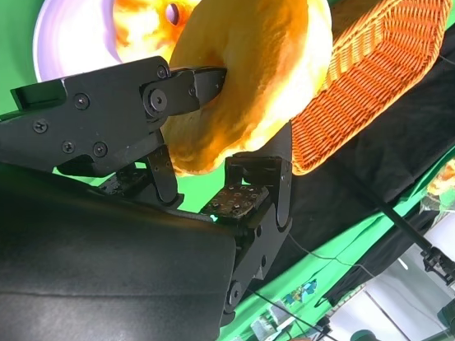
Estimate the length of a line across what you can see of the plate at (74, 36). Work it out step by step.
Actual size ≈ 5.6 cm
Edge pixels: (43, 5), (113, 29)
Size in the image = √((113 − 43)² + (29 − 5)²) = 74 px
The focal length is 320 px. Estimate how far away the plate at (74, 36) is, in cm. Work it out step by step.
Depth = focal length × actual size ÷ size in the image = 320 × 5.6 ÷ 74 = 24.2 cm
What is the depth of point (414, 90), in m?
0.949
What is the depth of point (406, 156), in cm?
88.4
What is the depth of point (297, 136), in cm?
48.4
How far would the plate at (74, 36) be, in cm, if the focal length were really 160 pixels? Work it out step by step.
Depth = focal length × actual size ÷ size in the image = 160 × 5.6 ÷ 74 = 12.1 cm
